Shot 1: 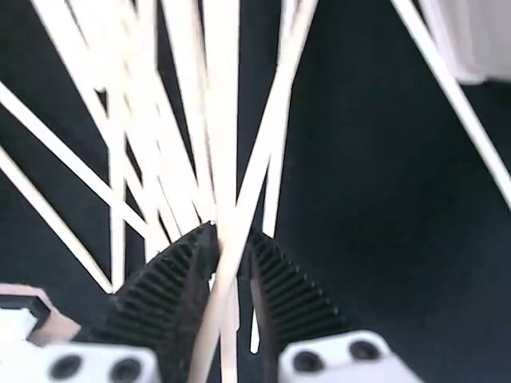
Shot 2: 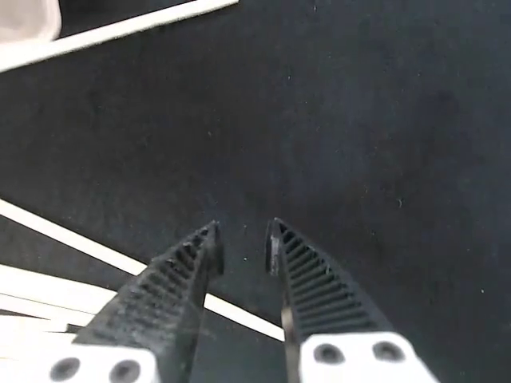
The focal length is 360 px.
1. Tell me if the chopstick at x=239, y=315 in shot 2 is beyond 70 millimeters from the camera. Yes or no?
yes
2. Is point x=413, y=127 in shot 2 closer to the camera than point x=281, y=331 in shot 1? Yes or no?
no
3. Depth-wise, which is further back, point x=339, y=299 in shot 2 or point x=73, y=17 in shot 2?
point x=73, y=17 in shot 2
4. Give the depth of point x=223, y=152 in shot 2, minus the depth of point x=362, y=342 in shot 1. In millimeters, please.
103 millimeters
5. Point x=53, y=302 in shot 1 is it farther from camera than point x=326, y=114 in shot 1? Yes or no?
yes
